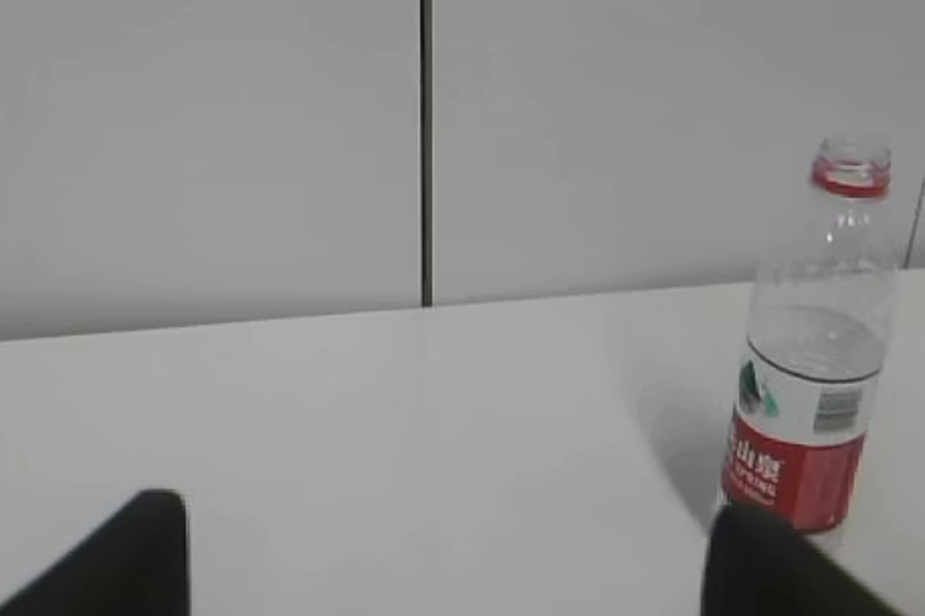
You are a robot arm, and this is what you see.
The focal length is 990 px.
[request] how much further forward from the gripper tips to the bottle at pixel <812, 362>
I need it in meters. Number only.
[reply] 0.275
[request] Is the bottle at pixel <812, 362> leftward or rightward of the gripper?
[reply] right
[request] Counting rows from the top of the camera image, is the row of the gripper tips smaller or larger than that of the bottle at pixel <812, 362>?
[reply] larger
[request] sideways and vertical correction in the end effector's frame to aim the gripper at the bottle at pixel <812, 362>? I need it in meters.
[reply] right: 0.149 and down: 0.103
